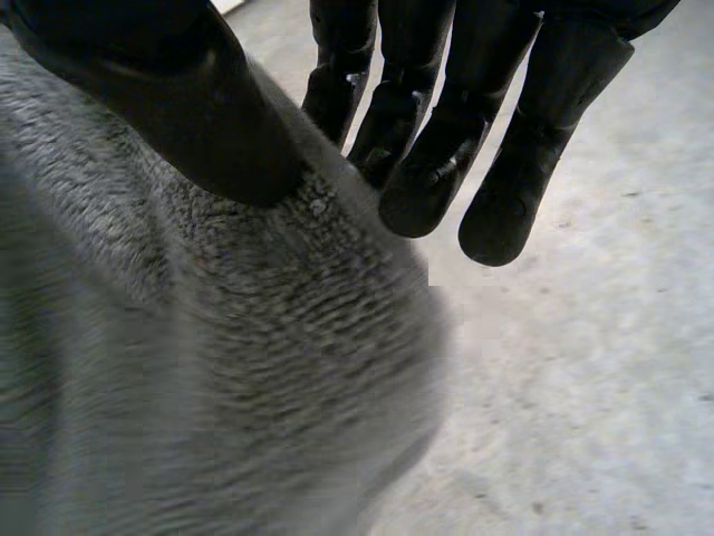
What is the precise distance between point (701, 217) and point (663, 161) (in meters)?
0.107

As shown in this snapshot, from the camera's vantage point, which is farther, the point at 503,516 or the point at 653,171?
the point at 653,171

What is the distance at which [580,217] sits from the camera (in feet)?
2.146

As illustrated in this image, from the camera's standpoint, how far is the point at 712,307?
0.584 m

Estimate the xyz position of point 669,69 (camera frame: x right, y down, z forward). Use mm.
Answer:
(559, -343, 769)

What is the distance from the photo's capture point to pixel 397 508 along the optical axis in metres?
0.494

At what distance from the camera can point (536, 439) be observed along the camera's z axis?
20.55 inches

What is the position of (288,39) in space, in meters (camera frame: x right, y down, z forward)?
(-0.125, -0.434, 0.844)

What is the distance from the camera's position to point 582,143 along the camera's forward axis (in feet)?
2.337

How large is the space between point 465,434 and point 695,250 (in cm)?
42.7

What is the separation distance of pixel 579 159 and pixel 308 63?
502 mm

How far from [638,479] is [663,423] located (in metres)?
0.076

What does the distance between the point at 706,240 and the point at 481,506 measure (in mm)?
494

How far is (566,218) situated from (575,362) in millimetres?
218

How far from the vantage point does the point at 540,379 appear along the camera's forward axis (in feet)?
1.817

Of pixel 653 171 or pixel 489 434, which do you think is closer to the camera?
pixel 489 434

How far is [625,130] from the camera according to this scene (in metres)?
0.719

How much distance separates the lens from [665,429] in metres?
0.521

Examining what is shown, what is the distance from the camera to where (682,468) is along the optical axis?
1.647 ft

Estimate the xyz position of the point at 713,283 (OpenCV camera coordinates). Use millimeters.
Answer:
(495, 26, 598)

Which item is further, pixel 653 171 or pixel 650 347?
pixel 653 171
